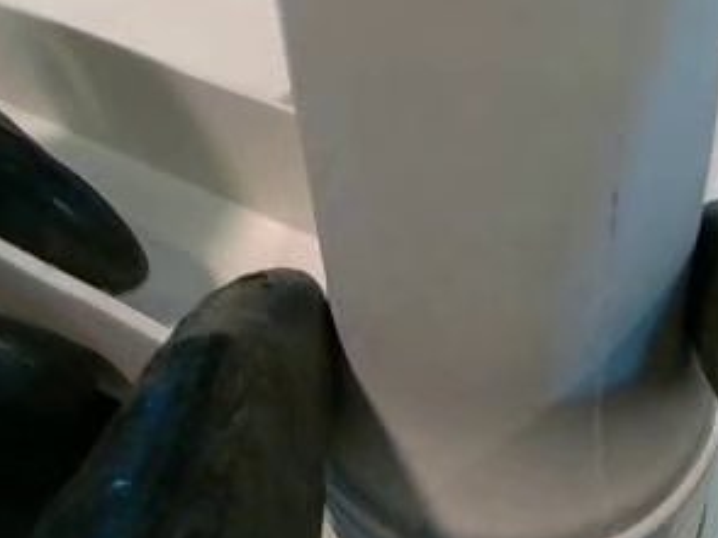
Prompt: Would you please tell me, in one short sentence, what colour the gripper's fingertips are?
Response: The gripper's fingertips are black.

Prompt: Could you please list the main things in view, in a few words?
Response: Tall smooth tapered object, rounded gripper fingers, curved rim, ledge

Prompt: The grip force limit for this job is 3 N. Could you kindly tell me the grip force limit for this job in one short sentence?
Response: The grip force limit is 3 N.

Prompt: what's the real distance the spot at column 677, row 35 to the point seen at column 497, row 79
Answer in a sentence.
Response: In the real scene, the spot at column 677, row 35 and the point seen at column 497, row 79 are separated by 13 mm, point to point.

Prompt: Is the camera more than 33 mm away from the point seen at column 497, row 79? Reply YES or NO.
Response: YES.

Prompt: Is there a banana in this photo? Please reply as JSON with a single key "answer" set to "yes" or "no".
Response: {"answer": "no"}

